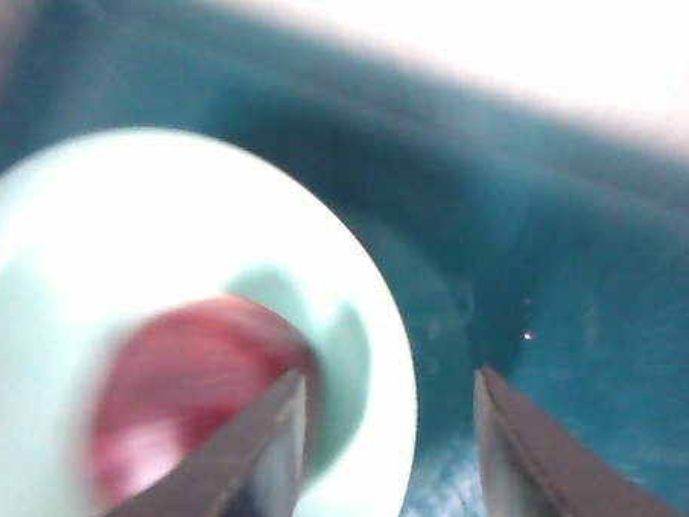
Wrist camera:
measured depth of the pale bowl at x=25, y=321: 190 millimetres
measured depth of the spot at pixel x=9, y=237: 181 millimetres
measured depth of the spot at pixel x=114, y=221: 186 millimetres
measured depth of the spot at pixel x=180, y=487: 86 millimetres
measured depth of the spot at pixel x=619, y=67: 190 millimetres
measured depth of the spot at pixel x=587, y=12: 193 millimetres
